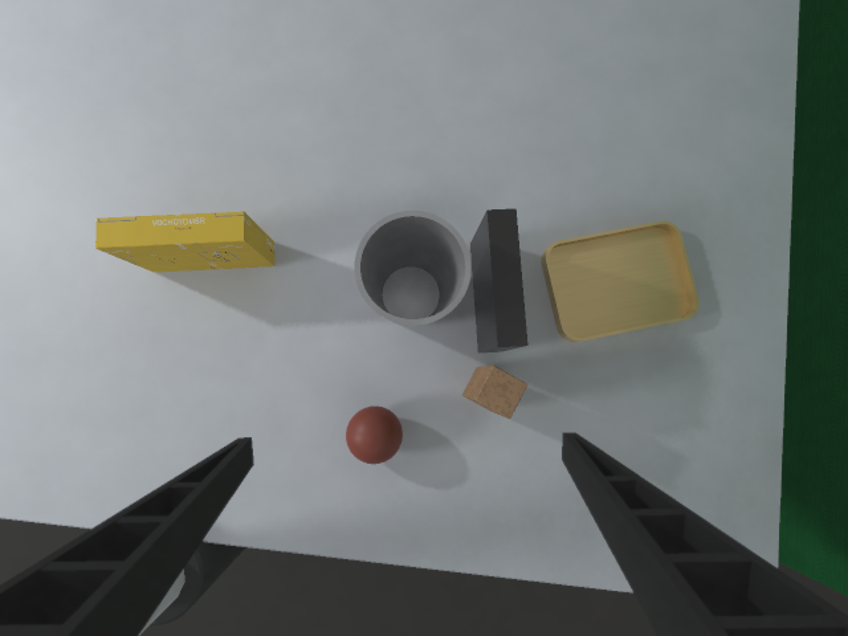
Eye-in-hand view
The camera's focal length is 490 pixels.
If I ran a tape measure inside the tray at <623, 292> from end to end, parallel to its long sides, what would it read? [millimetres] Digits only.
148
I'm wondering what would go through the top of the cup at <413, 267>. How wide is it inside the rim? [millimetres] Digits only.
85
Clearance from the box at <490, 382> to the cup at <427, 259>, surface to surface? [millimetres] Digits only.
61
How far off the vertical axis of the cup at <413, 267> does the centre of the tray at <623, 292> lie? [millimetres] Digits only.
230
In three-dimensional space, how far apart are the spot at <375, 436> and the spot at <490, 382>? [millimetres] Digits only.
124
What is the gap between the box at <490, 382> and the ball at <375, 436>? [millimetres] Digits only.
70
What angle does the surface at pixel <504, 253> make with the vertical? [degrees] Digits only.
90
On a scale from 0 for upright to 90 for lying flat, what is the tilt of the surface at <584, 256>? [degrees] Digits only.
90
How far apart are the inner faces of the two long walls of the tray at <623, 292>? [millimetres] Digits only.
105
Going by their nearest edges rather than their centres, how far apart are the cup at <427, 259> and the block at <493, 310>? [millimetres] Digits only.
24
